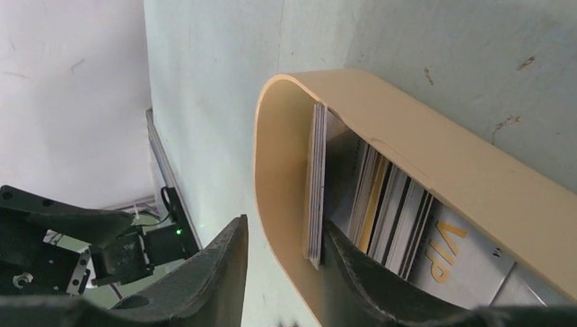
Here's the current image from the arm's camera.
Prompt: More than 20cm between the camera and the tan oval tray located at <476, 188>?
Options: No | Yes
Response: No

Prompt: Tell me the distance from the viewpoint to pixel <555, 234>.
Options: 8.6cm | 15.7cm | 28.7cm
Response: 8.6cm

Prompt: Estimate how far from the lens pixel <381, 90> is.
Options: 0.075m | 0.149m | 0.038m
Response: 0.149m

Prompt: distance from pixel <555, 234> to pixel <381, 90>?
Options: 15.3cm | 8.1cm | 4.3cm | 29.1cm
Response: 8.1cm

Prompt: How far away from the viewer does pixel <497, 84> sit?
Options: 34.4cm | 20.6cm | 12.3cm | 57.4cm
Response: 12.3cm

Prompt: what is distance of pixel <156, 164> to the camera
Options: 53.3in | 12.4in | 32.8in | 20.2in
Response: 32.8in

